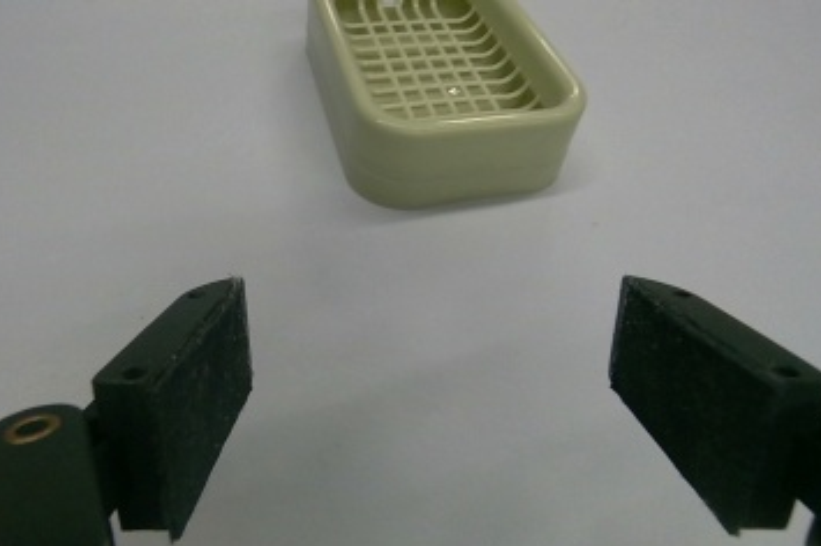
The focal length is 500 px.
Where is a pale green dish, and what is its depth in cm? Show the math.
Position in the image: (452, 91)
Opposite edges: (324, 104), (583, 104)
Size in pixels = 583 − 324 = 259 px
Physical size ≈ 9.5 cm
Depth = focal length × physical size ÷ size in pixels = 500 × 9.5 ÷ 259 = 18.3 cm
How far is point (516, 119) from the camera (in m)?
0.166
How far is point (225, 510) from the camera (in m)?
0.120
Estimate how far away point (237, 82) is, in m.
0.217
